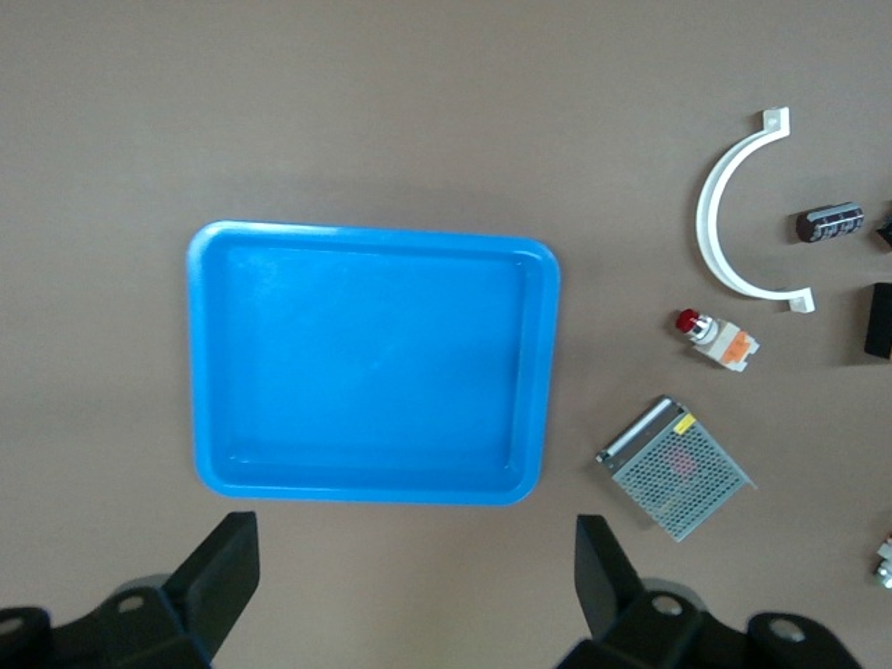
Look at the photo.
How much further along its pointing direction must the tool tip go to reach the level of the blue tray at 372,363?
368 millimeters
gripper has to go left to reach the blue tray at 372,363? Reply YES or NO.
YES
